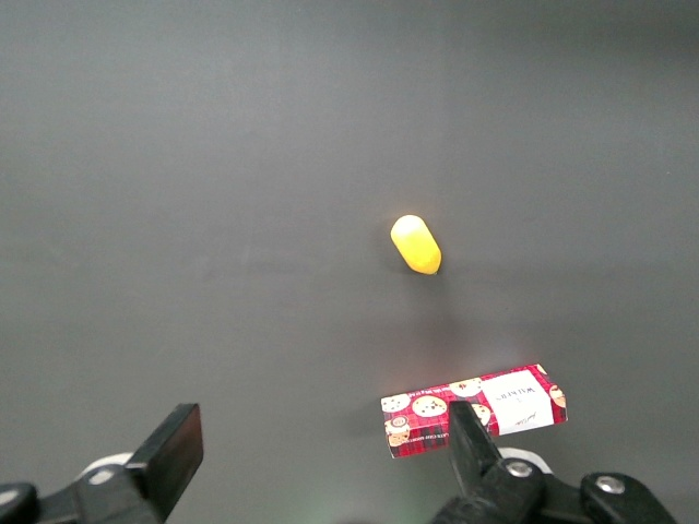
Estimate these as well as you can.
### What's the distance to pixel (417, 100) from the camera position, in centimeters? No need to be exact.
Its depth is about 54 cm.

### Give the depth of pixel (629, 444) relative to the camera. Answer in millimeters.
Close to 645 mm.

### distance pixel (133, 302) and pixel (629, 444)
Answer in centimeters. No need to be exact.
It comes to 77 cm.

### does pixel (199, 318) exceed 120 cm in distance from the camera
no

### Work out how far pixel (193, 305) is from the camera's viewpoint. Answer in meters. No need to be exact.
It's roughly 0.60 m from the lens.

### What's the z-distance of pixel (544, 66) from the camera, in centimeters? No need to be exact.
53 cm.

